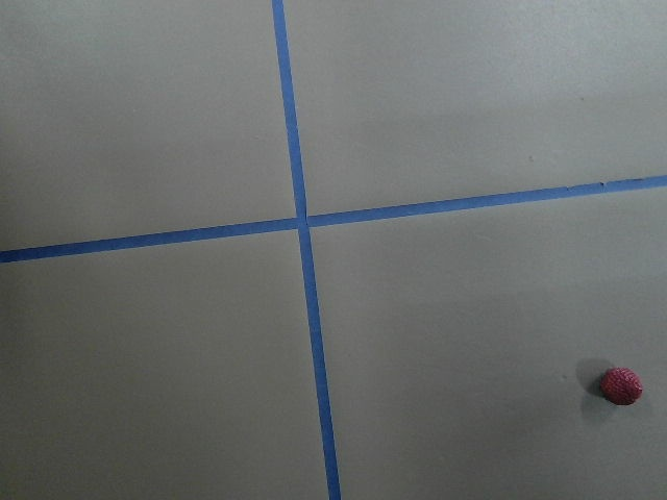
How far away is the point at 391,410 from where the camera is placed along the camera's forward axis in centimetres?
41.0

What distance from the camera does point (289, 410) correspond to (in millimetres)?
409

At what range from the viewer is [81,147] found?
419 mm

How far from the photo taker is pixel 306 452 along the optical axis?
16.03 inches

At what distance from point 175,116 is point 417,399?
32.1 cm

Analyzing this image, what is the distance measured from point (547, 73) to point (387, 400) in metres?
0.319

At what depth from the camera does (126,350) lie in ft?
1.345

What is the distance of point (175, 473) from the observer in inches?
15.93

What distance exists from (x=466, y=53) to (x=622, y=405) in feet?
1.097

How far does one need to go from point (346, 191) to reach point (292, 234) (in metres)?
0.060

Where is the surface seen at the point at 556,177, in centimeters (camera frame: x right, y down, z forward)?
(19.4, -6.6, 42.4)

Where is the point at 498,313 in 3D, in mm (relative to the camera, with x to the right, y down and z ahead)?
(141, 52, 417)

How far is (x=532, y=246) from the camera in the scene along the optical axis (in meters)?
0.420

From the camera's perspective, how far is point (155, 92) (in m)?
0.423

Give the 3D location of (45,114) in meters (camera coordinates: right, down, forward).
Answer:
(-0.251, -0.121, 0.420)

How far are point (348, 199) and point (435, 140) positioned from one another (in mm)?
92

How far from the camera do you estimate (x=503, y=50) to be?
0.430 m

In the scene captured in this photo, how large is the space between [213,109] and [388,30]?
0.556 feet
